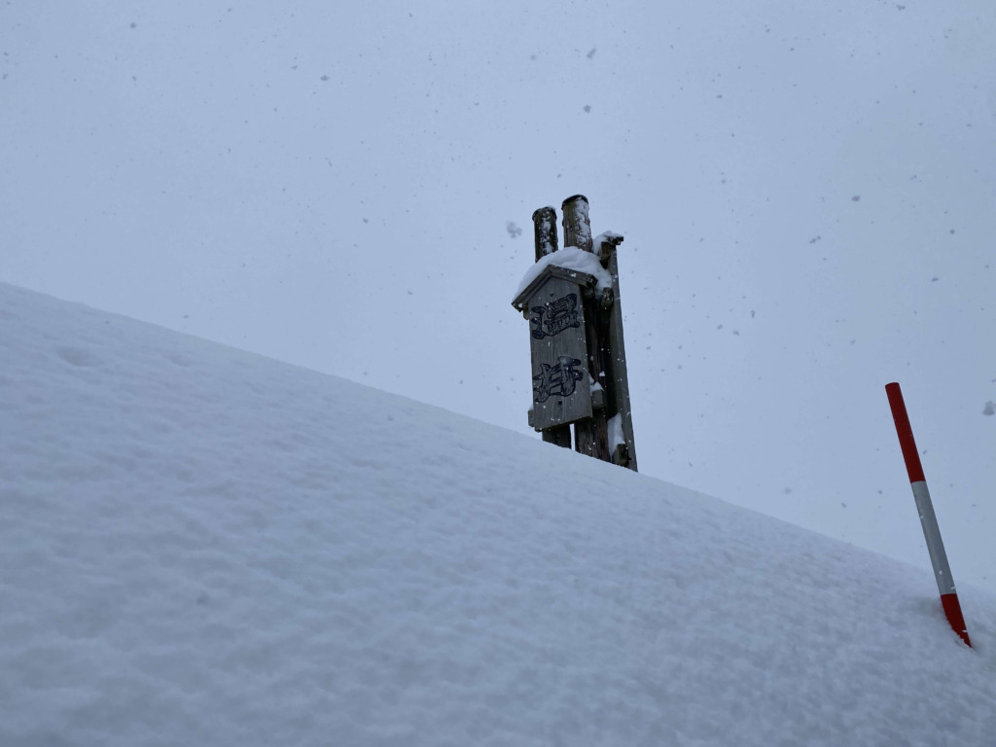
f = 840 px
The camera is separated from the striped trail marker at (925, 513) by 252.4 cm.
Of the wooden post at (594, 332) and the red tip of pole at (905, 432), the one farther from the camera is the wooden post.
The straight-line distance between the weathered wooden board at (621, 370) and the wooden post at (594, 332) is 23.9 cm.
